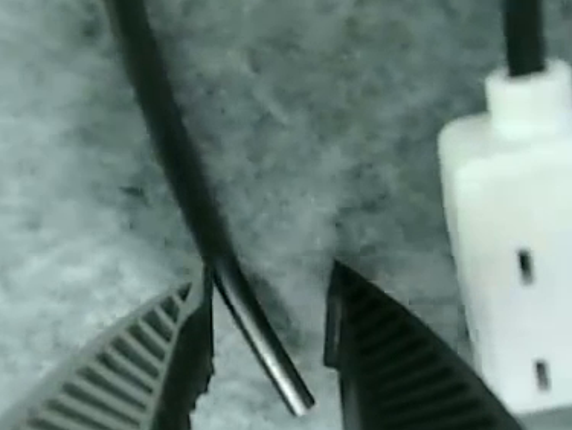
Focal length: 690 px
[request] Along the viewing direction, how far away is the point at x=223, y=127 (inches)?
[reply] 4.4 in.
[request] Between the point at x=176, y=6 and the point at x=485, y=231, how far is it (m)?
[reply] 0.057 m.
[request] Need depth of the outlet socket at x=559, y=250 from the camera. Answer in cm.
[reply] 10.1 cm.
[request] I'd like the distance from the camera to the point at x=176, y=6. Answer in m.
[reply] 0.104 m.
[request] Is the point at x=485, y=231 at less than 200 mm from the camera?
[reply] Yes.
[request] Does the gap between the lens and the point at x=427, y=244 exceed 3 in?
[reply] Yes.
